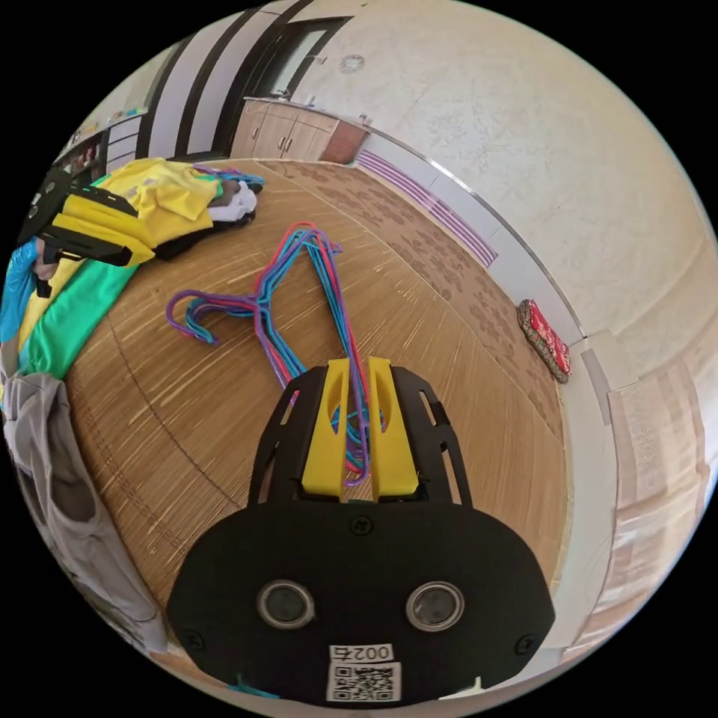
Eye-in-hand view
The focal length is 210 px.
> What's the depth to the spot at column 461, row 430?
About 43.3 centimetres from the camera.
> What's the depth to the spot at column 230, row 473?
About 20.5 centimetres from the camera.
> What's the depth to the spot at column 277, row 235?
About 44.4 centimetres from the camera.
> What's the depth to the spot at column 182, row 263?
About 28.3 centimetres from the camera.
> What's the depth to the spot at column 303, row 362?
About 32.3 centimetres from the camera.
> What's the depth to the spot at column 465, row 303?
About 80.6 centimetres from the camera.
